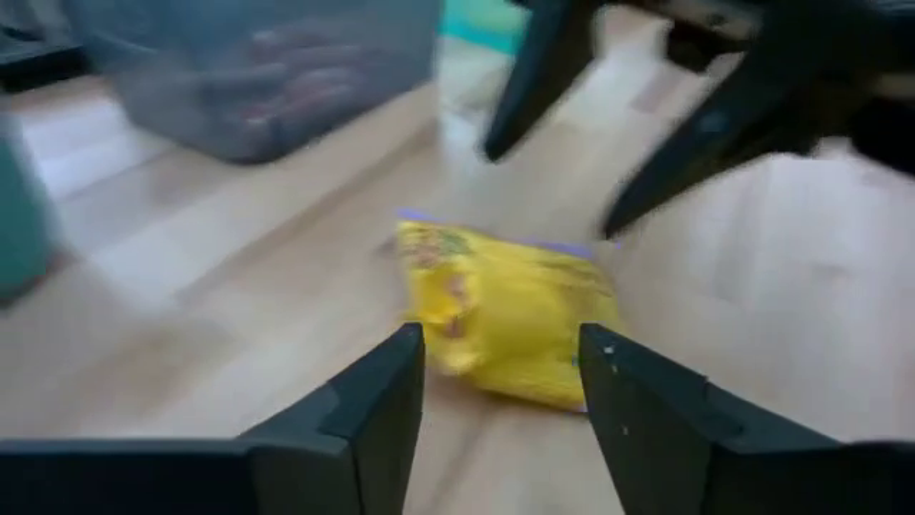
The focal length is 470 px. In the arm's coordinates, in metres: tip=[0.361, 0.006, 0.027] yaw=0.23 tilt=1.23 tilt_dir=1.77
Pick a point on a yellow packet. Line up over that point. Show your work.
Yellow packet: pixel (506, 295)
Going straight down, the gripper lands at: (486, 422)
Gap right in the image ≈ 0.004 m
Gap up in the image ≈ 0.025 m
Image right, in the arm's axes = (cos(yaw), sin(yaw)) = (cos(0.23), sin(0.23)) = (0.974, 0.228)
Image up, in the arm's axes = (-sin(yaw), cos(yaw)) = (-0.228, 0.974)
Move = gap right × image right + gap up × image up = 0.004 × (0.974, 0.228) + 0.025 × (-0.228, 0.974) = (-0.002, 0.025) m
Goal = tip + move = (0.361, 0.006) + (-0.002, 0.025) = (0.359, 0.031) m
Distance to move = √((-0.002)² + 0.025²) = 0.025 m
Lined up already (within 0.02 m)? 0.025 ≥ 0.02, so no
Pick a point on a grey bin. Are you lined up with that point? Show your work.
Grey bin: pixel (243, 76)
Going straight down, the gripper lands at: (486, 422)
Gap right in the image ≈ -0.108 m
Gap up in the image ≈ 0.133 m
Image right, in the arm's axes = (cos(yaw), sin(yaw)) = (cos(0.23), sin(0.23)) = (0.974, 0.228)
Image up, in the arm's axes = (-sin(yaw), cos(yaw)) = (-0.228, 0.974)
Move = gap right × image right + gap up × image up = -0.108 × (0.974, 0.228) + 0.133 × (-0.228, 0.974) = (-0.136, 0.105) m
Goal = tip + move = (0.361, 0.006) + (-0.136, 0.105) = (0.225, 0.111) m
Distance to move = √((-0.136)² + 0.105²) = 0.172 m
Lined up (within 0.02 m)? 0.172 ≥ 0.02, so no
